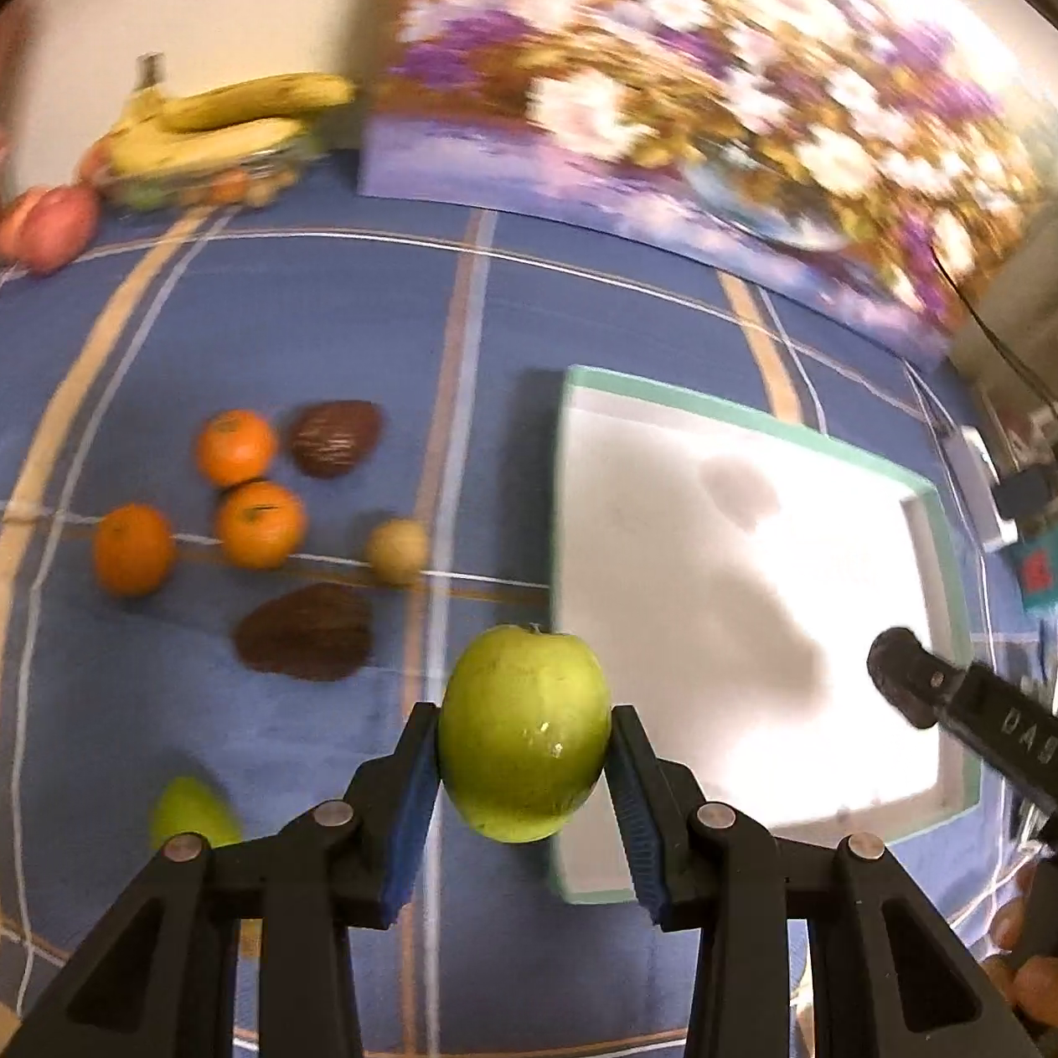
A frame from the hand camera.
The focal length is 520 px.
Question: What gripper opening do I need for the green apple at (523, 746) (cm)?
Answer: 3.6 centimeters

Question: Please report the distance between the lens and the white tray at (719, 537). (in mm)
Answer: 259 millimeters

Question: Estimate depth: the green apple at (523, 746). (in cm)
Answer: 9.5 centimeters

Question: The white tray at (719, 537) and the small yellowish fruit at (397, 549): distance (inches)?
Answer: 6.5 inches

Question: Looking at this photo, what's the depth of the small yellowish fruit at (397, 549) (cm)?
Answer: 20.2 centimeters

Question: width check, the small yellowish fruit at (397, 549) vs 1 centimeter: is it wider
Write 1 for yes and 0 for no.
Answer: 1

